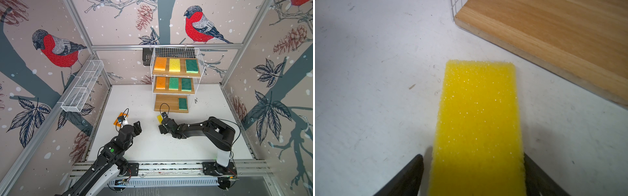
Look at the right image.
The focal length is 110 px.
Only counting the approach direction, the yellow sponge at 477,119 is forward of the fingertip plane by 0.010 m.
